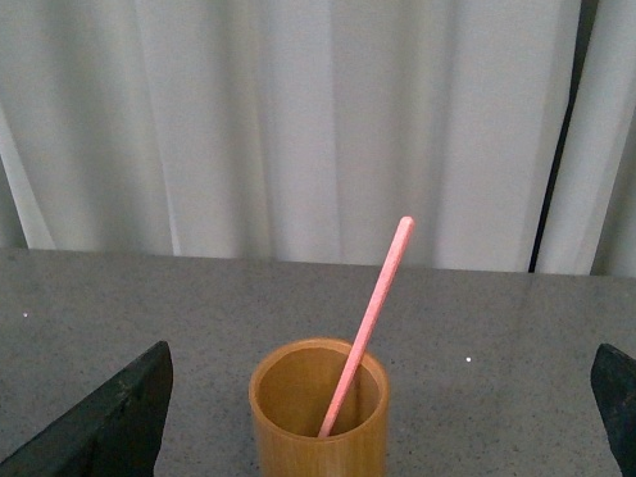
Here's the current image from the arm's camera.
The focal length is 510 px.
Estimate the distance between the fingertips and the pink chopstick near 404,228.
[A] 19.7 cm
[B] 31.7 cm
A
